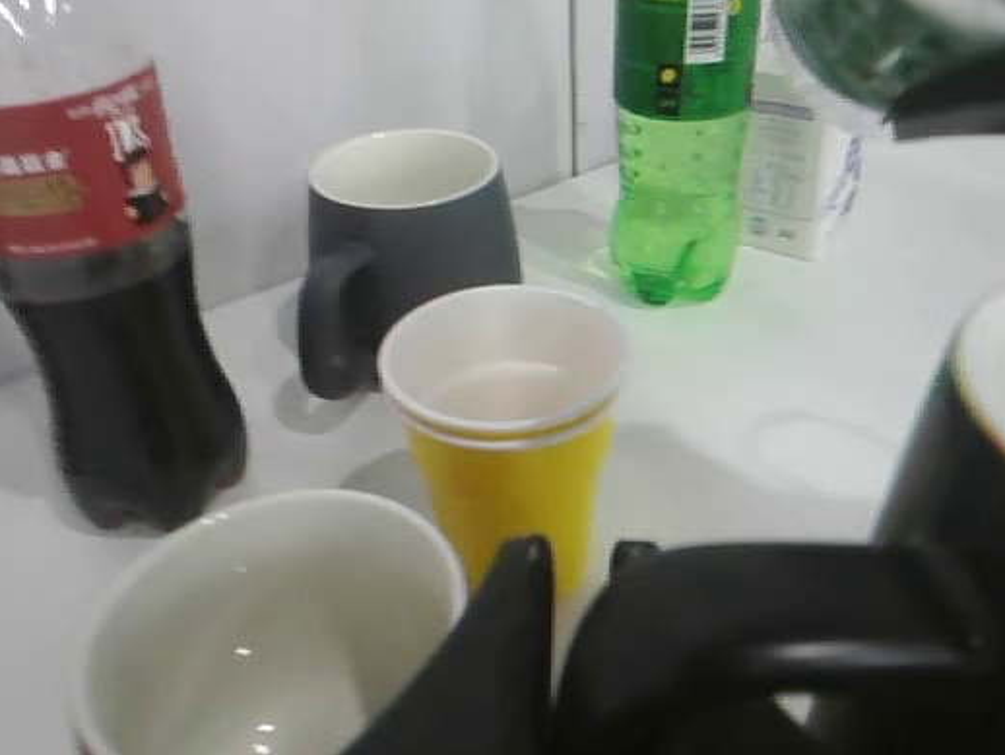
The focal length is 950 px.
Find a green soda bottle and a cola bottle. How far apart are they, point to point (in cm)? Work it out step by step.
Green soda bottle: pixel (685, 94), depth: about 39.5 cm
Cola bottle: pixel (94, 270), depth: about 27.7 cm
Difference across the image: about 20.4 cm
Depth difference = 39.5 - 27.7 = 11.8 cm
Total distance = sqrt(difference across the image^2 + depth difference^2) = sqrt(20.4^2 + 11.8^2) = 23.6 cm
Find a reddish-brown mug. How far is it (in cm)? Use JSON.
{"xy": [249, 678], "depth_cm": 24.3}
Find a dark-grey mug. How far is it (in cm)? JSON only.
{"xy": [412, 233], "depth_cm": 36.1}
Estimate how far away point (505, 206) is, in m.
0.40
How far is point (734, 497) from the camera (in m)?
0.34
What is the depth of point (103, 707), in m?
0.19
